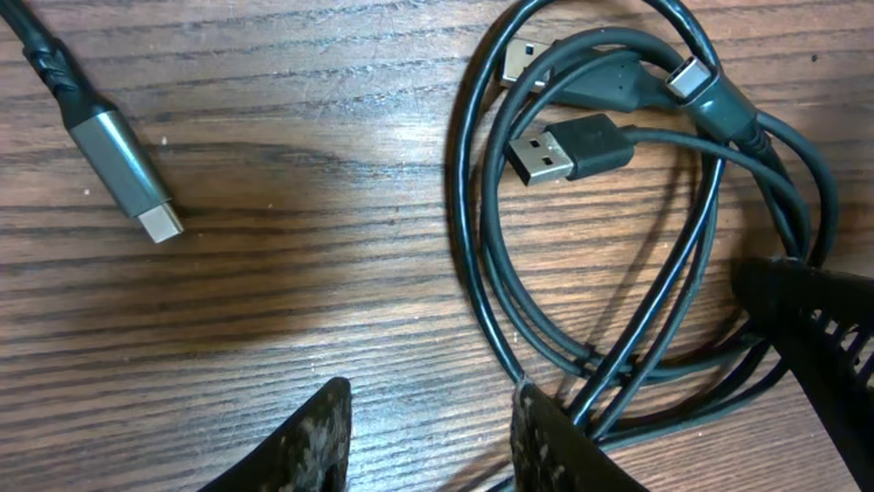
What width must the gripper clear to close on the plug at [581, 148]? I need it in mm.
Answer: Roughly 16 millimeters.
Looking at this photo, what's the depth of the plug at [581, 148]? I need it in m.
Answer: Somewhere near 0.118 meters.
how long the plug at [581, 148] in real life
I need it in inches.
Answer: About 1.3 inches.
